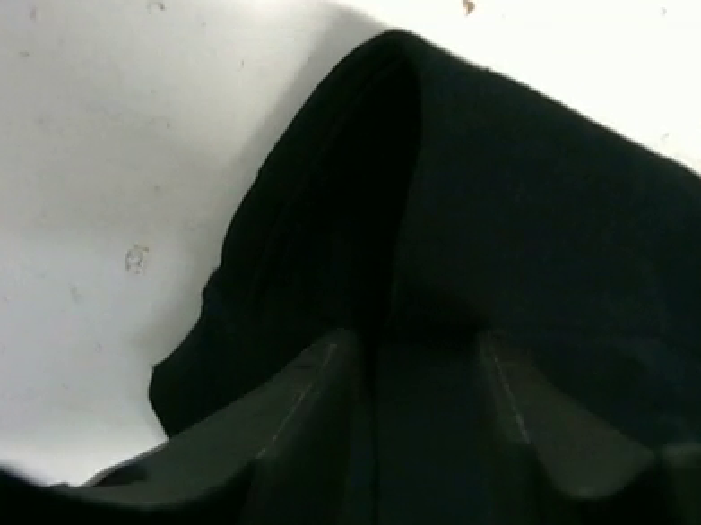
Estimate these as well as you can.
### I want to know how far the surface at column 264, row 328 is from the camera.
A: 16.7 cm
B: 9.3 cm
A

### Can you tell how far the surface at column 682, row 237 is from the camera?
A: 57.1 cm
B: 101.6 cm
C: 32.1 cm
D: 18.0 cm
D

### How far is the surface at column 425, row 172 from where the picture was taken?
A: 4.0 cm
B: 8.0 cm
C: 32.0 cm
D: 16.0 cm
D

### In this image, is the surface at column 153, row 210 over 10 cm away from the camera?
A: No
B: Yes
B

